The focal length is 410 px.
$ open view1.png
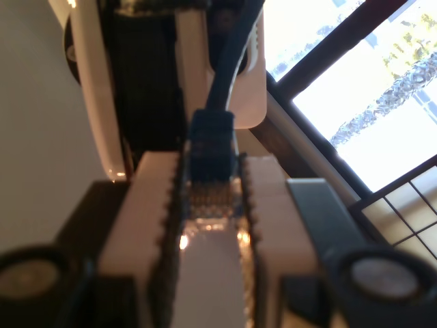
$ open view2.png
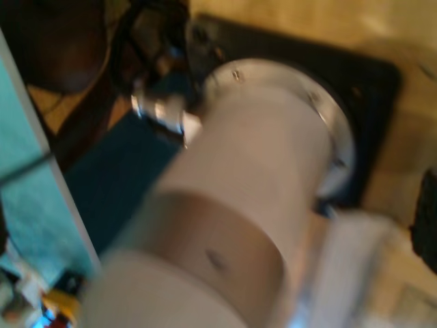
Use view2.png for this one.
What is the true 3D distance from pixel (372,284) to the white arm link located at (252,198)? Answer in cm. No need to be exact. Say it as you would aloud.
Twenty-three centimetres.

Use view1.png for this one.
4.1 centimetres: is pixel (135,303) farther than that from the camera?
Yep.

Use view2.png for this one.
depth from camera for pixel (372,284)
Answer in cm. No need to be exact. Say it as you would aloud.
Thirty-eight centimetres.

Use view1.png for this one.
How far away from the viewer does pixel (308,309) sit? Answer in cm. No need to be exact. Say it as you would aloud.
Seven centimetres.

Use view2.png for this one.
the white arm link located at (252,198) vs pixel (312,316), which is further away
Pixel (312,316).

